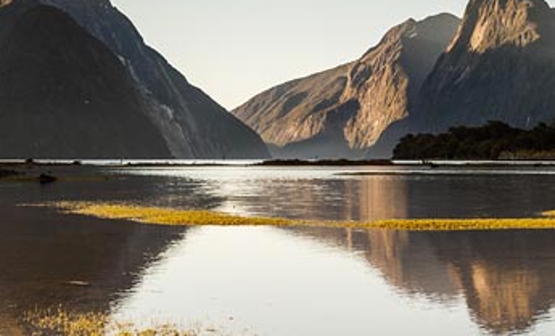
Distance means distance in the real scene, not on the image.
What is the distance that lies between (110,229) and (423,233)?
21.3 meters

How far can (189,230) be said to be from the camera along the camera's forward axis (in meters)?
59.1

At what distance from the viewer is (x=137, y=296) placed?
108ft

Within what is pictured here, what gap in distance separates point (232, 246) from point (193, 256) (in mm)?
4875

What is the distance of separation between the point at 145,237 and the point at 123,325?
1073 inches

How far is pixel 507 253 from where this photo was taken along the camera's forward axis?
144ft

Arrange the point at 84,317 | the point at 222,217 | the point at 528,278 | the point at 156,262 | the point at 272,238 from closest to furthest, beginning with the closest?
the point at 84,317
the point at 528,278
the point at 156,262
the point at 272,238
the point at 222,217

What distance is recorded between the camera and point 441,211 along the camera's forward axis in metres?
73.4

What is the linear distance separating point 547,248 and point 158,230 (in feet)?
84.5

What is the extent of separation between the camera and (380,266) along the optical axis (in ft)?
133

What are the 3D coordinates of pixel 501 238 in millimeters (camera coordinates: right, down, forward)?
(13080, 4125, 50742)

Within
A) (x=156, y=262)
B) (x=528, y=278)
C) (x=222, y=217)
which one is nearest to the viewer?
(x=528, y=278)

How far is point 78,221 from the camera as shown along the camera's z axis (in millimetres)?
66312

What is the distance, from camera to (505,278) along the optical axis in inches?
1402

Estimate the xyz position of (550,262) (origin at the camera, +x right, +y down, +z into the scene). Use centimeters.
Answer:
(1263, 437, 4014)

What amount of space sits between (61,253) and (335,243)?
1557 cm

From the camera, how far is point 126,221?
217ft

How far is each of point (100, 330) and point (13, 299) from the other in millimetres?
6900

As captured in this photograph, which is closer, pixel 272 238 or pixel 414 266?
pixel 414 266

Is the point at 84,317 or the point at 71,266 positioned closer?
the point at 84,317

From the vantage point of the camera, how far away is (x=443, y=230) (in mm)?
55895

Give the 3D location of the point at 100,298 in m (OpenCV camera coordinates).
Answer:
(-6.58, 4.83, 32.35)
